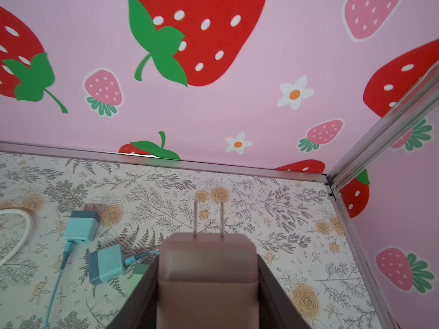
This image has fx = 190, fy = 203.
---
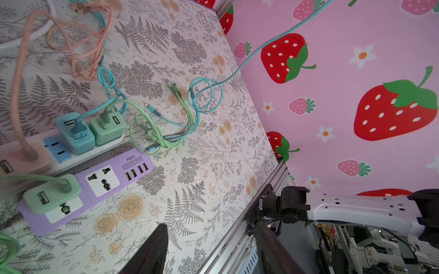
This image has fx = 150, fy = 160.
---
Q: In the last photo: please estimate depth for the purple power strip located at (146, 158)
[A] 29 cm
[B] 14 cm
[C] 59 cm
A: A
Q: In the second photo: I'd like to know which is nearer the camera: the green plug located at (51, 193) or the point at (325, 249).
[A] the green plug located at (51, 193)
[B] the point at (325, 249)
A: A
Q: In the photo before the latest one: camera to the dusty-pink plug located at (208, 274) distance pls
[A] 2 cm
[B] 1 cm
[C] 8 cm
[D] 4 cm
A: C
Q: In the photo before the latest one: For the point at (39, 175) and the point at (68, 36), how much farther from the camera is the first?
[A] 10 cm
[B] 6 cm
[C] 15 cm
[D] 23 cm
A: A
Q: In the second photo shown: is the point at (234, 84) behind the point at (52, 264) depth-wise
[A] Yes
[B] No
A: A
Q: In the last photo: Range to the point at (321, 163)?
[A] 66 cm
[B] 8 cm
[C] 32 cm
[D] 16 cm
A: A
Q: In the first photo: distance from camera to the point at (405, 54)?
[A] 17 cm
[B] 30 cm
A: B
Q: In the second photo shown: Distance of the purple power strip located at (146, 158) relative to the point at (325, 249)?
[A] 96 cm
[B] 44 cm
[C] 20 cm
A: A
